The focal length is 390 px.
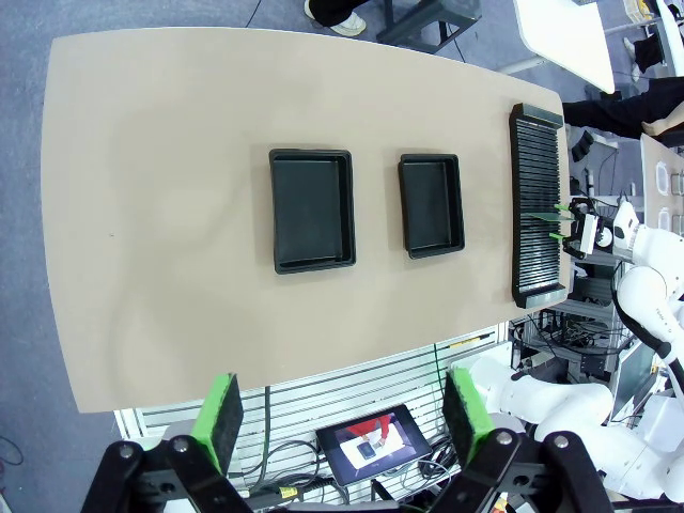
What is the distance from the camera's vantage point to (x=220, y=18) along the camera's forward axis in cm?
127.9

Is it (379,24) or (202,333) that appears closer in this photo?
(202,333)

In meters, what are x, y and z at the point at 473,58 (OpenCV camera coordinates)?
(0.754, -1.163, 1.910)

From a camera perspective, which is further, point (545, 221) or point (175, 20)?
point (175, 20)

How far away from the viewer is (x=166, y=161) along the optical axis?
20.30 inches

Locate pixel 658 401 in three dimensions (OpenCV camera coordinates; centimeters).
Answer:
(171.6, 76.0, 147.1)

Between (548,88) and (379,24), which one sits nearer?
(379,24)

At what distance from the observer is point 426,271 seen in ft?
2.438

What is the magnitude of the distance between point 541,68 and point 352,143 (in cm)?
235.1

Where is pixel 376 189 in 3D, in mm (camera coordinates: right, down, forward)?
(61, -127, 675)

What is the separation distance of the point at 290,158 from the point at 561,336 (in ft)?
6.887

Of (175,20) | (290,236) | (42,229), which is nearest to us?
(290,236)

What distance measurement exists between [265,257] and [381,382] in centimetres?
46.9

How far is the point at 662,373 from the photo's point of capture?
1.822 meters

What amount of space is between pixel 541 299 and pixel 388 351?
43.2 cm

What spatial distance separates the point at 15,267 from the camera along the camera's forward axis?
105.1cm

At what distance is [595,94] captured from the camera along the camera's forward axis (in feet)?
8.279

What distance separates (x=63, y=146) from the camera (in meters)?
0.441

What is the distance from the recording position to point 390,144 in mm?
678

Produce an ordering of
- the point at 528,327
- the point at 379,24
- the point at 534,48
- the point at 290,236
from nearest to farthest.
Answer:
1. the point at 290,236
2. the point at 534,48
3. the point at 379,24
4. the point at 528,327

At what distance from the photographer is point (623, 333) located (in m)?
1.519

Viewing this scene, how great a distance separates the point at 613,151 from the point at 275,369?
134.76 inches

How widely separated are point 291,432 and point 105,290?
51.8 cm
